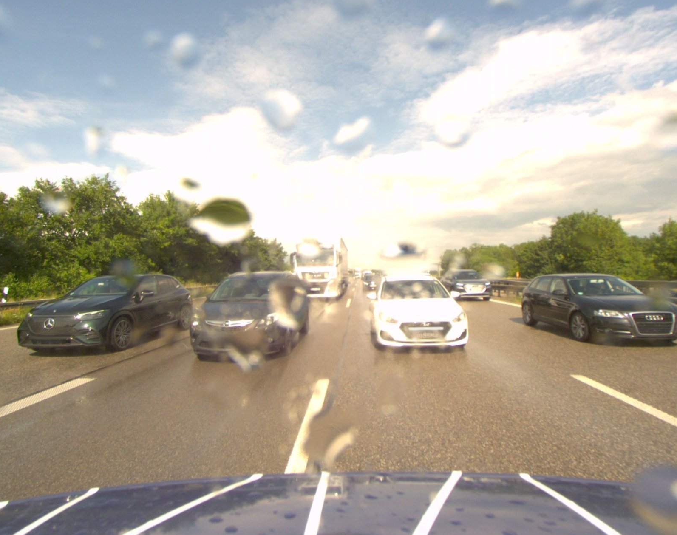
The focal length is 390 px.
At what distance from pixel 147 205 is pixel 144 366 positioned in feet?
110

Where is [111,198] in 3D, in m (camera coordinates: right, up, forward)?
(-16.33, 4.90, 27.32)

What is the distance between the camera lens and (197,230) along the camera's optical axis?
36.4 m

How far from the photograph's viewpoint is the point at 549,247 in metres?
68.9

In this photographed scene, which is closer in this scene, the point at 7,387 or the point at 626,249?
the point at 7,387

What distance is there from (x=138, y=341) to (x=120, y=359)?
0.82 metres

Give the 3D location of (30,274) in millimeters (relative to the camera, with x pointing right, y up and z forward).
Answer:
(-16612, -416, 20293)

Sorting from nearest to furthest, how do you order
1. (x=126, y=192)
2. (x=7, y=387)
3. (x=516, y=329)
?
1. (x=7, y=387)
2. (x=516, y=329)
3. (x=126, y=192)

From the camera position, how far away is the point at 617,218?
202 feet

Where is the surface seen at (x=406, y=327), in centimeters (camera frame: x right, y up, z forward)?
(125, -112, 718)

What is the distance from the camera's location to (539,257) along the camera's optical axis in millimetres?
69404

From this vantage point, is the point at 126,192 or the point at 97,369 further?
the point at 126,192

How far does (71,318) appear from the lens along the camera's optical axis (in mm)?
7381

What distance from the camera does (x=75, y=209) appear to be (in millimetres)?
26574

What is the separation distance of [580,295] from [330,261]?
1442 centimetres

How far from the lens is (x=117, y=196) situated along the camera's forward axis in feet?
97.9

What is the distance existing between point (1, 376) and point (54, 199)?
81.7ft

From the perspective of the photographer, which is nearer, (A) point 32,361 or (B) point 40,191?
(A) point 32,361

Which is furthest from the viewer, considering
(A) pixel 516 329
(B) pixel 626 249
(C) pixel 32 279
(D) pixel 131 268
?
(B) pixel 626 249

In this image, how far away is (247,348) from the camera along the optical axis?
6.41 meters

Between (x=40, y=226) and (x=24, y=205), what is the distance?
1.81 meters

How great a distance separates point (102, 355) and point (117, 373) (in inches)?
83.3

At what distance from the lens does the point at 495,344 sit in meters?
8.57
